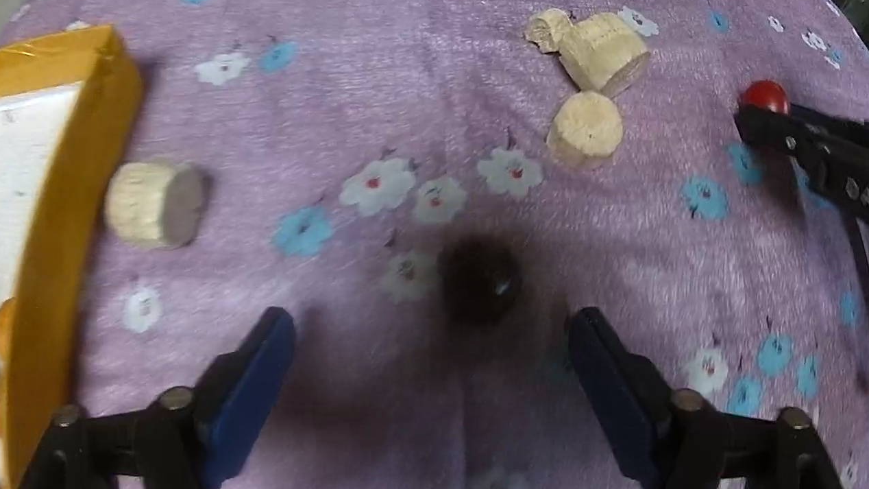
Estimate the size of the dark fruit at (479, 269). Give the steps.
Actual size: about 2.9 cm
Endpoints: (475, 238), (487, 324)
Apparent size = sqrt((487 - 475)^2 + (324 - 238)^2) = 87 px
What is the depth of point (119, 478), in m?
0.094
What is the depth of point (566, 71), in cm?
18.1
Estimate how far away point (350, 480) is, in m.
0.105
